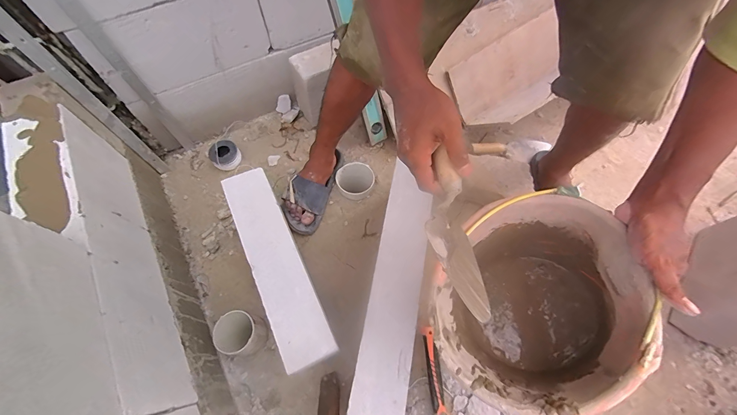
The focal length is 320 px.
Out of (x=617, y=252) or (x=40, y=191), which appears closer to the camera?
(x=617, y=252)

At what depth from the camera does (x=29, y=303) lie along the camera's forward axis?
1.168 ft

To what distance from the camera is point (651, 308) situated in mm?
384

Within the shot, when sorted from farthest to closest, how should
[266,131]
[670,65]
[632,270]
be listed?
[266,131] → [670,65] → [632,270]

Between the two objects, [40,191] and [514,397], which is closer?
[514,397]

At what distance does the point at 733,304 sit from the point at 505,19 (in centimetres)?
100.5

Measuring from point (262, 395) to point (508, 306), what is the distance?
1.919 feet

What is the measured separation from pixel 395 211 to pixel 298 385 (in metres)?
0.47

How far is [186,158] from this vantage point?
1033 millimetres

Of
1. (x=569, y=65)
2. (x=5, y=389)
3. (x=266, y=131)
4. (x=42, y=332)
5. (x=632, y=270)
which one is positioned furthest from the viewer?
(x=266, y=131)

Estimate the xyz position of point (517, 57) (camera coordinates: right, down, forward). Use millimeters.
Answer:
(511, -511, 1082)

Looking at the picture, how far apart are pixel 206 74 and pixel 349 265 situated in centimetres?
65.9

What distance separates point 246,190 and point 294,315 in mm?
304

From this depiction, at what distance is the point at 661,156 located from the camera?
0.41 meters

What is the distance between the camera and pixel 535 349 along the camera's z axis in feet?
1.92

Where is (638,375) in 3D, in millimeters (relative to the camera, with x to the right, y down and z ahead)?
(313, 195, 367)

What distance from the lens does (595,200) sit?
1001mm

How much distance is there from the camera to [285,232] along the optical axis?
71.3 cm

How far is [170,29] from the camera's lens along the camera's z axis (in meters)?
0.74

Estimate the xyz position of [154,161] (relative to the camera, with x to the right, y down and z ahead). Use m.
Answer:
(-0.643, -0.139, 0.949)

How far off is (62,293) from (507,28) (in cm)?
134.5

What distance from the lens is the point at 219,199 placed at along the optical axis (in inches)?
37.79

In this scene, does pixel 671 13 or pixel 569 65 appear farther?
pixel 569 65
